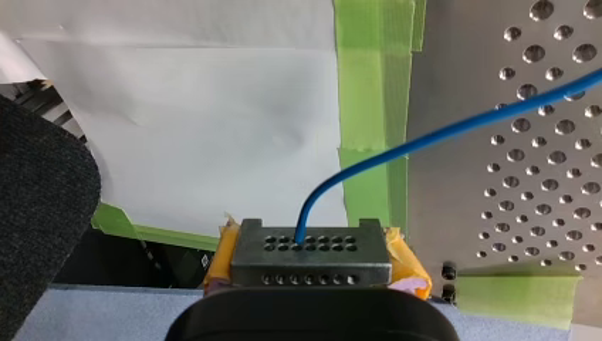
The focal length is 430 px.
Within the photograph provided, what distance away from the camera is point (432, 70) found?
0.721 feet

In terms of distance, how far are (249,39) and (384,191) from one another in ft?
0.430

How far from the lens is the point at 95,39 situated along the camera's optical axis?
30.6 centimetres

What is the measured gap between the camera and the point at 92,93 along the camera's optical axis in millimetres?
350

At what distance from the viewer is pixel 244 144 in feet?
1.008

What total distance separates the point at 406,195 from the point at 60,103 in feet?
1.089

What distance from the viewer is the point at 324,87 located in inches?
9.76

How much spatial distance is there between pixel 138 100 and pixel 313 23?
0.169 meters

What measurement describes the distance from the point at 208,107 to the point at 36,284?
197 mm

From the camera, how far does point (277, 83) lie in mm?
259

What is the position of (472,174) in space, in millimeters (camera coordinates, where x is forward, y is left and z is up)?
(257, -102, 5)

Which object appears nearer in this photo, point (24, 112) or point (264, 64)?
point (264, 64)

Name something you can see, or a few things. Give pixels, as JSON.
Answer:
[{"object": "blue cable", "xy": [439, 135]}]

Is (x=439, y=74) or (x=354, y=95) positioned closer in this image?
(x=439, y=74)

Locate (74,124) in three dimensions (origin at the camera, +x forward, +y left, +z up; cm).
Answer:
(41.6, 22.1, 5.6)

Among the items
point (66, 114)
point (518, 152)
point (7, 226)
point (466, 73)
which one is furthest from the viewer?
point (66, 114)

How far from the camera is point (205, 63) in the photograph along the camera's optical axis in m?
0.273

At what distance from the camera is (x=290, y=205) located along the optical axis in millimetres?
336
